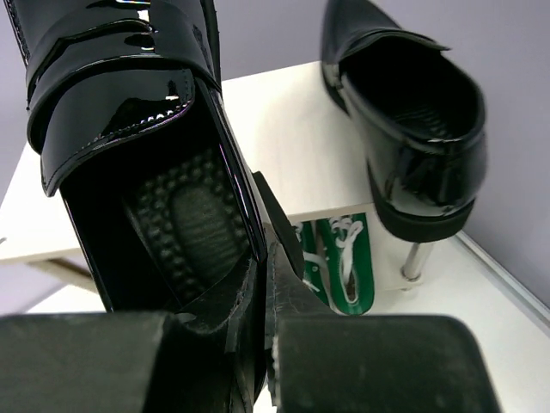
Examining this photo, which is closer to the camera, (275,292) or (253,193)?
(275,292)

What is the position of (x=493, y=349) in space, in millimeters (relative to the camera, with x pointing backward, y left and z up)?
(-520, -337, -218)

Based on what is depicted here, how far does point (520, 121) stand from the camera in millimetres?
418

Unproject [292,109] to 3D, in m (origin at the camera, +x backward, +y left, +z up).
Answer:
(-0.369, -0.017, 0.108)

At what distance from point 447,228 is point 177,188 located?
196mm

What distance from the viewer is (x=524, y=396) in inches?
19.08

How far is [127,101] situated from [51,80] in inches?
1.30

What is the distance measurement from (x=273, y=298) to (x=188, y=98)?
77 mm

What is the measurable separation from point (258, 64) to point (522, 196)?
0.469 meters

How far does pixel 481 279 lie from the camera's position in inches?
22.65

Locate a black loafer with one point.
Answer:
[145,129]

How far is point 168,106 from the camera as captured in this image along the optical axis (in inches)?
4.69

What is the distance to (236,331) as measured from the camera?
6.1 cm

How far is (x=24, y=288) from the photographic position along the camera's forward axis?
65.2 cm

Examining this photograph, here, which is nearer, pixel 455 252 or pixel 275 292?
pixel 275 292

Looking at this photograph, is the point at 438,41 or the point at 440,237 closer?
the point at 440,237

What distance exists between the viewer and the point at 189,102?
121 millimetres

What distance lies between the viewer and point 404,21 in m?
0.482
